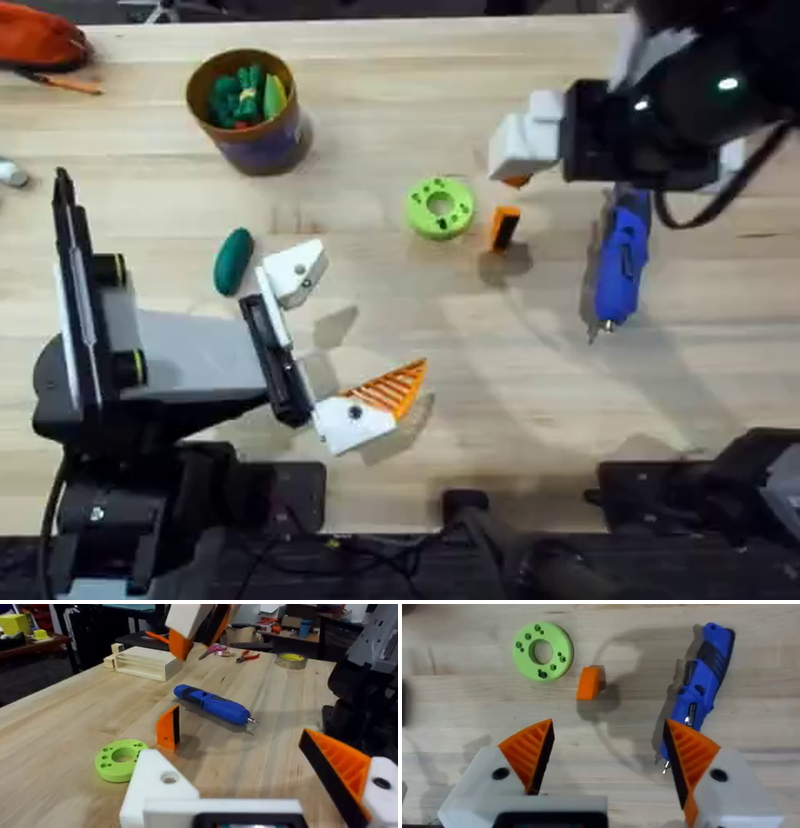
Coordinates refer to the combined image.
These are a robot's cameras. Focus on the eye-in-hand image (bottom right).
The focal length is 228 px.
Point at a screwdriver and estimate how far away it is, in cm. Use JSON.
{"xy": [700, 678], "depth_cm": 31.0}
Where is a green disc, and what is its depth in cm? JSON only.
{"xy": [543, 652], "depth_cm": 35.4}
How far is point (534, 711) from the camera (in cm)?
37.7
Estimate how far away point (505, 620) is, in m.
0.352
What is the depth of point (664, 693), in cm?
35.4
